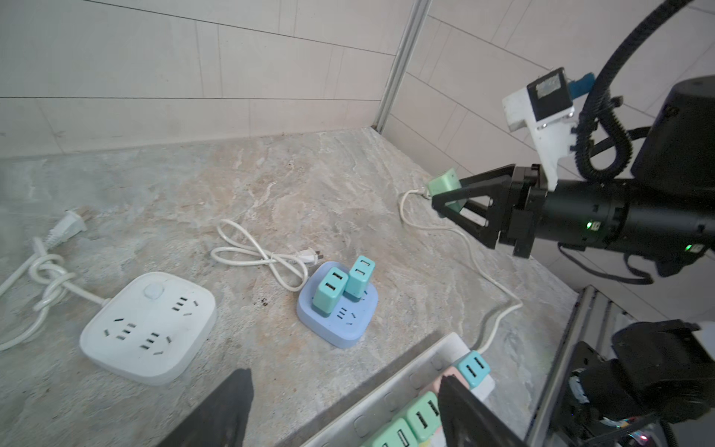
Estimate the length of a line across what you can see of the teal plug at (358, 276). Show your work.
Real span ≈ 5.6 cm
Edge pixels: (349, 298), (367, 258)
Apparent span = √((367 − 349)² + (298 − 258)²) = 44 px
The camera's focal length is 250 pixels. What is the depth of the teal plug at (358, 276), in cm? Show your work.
Distance from the camera = focal length × real span / apparent span = 250 × 5.6 / 44 = 31.8 cm
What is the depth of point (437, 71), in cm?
71.5
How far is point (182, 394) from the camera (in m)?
0.254
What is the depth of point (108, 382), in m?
0.243
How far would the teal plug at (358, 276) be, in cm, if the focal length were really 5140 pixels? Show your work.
Distance from the camera = focal length × real span / apparent span = 5140 × 5.6 / 44 = 654.2 cm
